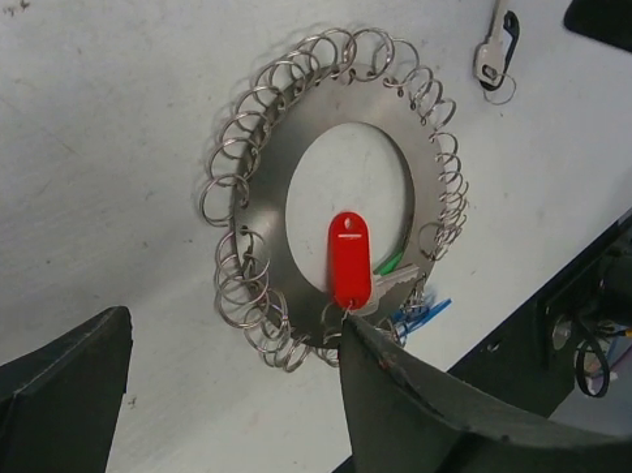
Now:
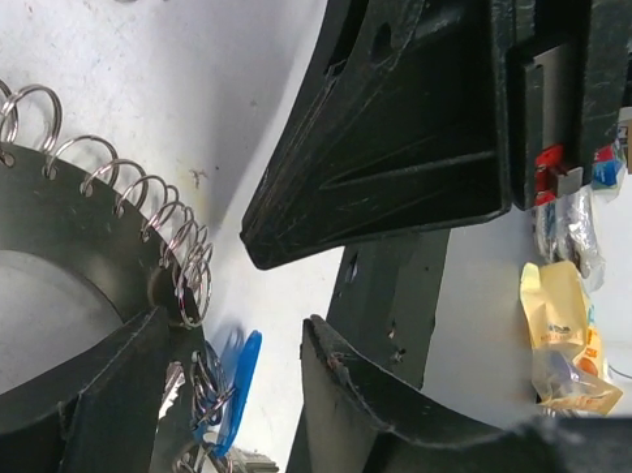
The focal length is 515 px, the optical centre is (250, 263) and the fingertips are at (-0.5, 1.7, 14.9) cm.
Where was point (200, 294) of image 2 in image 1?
[441, 250]
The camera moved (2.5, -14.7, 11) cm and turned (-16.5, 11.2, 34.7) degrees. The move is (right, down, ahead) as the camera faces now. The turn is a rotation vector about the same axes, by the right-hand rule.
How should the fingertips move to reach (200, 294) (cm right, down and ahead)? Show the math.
In image 1: (441, 250)
Lens distortion: small
With the camera's turn undone = (441, 250) rotated by (16.5, -11.2, -34.7) degrees = (262, 27)
Disparity in y = 27 − 294 = -267 px
Pixels from centre = 27 − 263 = -236 px
Depth = (focal length × move down − pixels from centre × move ahead) ÷ disparity = (515 × (-14.7) − (-236) × 11) ÷ (-267) = (-7570.5 − (-2596)) ÷ (-267) = -4974.5 ÷ (-267) = 18.6 cm
Right of the camera = (x − centre x) × depth ÷ focal length = (200 − 250) × 18.6 ÷ 515 = -1.8 cm
Down from the camera = (y − centre y) × depth ÷ focal length = (294 − 263) × 18.6 ÷ 515 = 1.1 cm
From the fingertips = (right, down, depth) − fingertips = (-1.8, 1.1, 18.6) − (-0.5, 1.7, 14.9) = (-1.3, -0.6, 3.7) cm
Would the fingertips close on that exact spot? no
